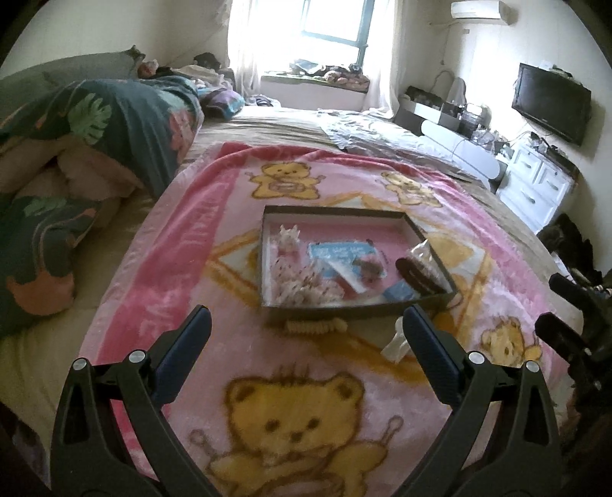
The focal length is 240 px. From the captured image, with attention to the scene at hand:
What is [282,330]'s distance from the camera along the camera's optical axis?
11.01 inches

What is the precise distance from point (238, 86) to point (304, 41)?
3.758 ft

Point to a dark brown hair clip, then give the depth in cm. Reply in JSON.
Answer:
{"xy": [415, 277], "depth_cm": 35.6}

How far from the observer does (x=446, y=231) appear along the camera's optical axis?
51.7cm

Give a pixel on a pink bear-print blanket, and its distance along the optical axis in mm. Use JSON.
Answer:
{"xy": [291, 382], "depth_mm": 227}

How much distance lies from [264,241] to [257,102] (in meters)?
2.27

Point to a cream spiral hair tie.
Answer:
(316, 326)

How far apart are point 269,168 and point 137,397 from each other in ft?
2.11

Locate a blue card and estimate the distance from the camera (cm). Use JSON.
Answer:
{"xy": [342, 254], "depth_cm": 39.9}

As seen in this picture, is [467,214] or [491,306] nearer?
[491,306]

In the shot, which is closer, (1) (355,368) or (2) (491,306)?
(1) (355,368)

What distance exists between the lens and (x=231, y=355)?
243 mm

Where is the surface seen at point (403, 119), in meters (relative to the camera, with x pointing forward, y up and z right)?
(2.418, 1.519, 1.192)

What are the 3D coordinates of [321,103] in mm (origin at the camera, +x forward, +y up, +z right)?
(2505, 1707, 187)

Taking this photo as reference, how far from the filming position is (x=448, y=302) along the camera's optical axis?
1.073ft

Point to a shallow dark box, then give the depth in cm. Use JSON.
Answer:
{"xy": [360, 311], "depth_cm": 28.5}

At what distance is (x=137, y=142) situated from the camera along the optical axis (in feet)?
1.09

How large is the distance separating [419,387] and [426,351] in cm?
21.2

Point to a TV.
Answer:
(551, 101)

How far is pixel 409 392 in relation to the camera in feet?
0.72

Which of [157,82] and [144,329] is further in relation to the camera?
[157,82]

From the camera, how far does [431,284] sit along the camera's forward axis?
0.34 meters

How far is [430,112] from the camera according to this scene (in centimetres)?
195.2
